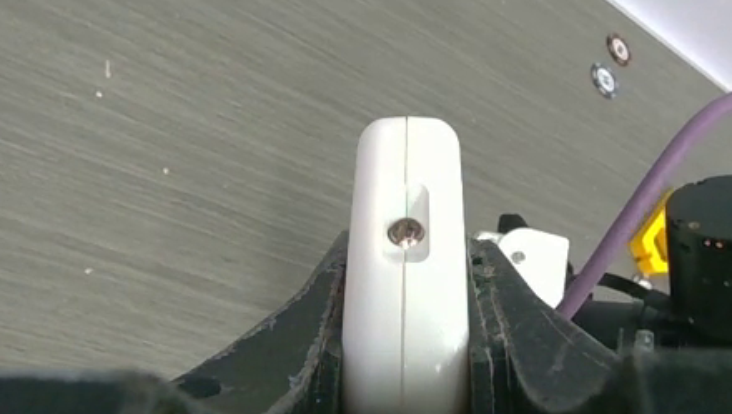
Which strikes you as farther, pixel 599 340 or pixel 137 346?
pixel 137 346

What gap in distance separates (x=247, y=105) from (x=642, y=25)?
0.578m

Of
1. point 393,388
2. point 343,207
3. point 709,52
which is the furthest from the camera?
point 709,52

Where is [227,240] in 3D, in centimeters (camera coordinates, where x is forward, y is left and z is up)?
(43.4, 8.1, -1.9)

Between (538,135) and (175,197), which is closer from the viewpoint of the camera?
(175,197)

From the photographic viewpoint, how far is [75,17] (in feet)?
1.393

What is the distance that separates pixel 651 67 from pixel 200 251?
617 millimetres

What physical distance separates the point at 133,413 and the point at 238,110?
0.441m

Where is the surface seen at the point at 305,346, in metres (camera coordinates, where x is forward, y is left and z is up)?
(0.092, 0.007, -0.017)

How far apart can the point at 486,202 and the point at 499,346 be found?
490mm

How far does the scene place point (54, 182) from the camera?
389 millimetres

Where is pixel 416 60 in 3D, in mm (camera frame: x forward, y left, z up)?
(582, -42, 120)

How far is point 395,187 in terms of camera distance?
0.106 m

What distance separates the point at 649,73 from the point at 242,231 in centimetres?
57.5

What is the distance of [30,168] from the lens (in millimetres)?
384

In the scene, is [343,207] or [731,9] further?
[731,9]

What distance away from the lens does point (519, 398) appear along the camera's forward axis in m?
0.073

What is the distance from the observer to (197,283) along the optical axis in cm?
41.6

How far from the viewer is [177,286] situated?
40.9cm

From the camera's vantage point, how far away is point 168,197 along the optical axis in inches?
16.63

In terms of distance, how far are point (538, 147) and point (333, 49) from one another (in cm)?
21.8

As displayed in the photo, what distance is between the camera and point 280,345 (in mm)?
93

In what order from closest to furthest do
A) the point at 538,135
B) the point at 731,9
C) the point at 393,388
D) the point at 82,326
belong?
the point at 393,388 → the point at 82,326 → the point at 538,135 → the point at 731,9
